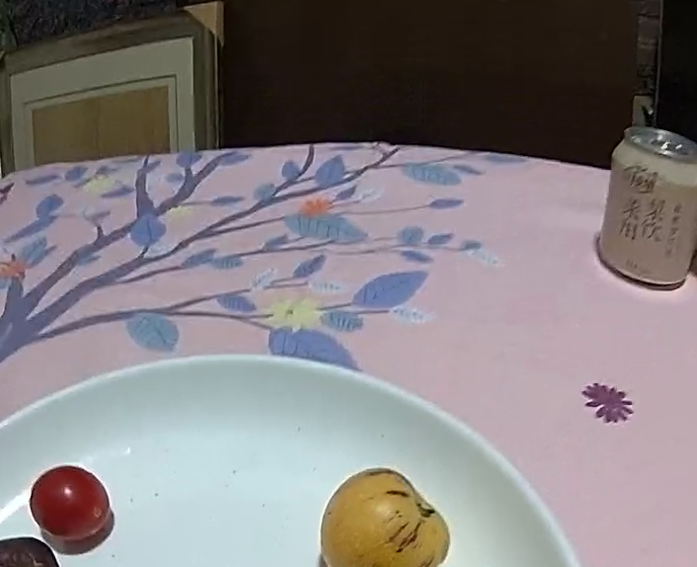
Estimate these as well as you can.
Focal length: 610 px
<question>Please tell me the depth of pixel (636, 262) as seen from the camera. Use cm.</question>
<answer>Around 36.3 centimetres.</answer>
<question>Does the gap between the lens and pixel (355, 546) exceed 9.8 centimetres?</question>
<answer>Yes</answer>
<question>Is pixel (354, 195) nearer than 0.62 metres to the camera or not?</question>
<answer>Yes</answer>
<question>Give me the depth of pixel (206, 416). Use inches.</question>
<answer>9.5 inches, roughly.</answer>
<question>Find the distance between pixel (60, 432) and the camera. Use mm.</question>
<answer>About 228 millimetres.</answer>
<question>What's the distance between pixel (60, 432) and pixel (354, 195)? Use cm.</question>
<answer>Somewhere around 30.6 centimetres.</answer>
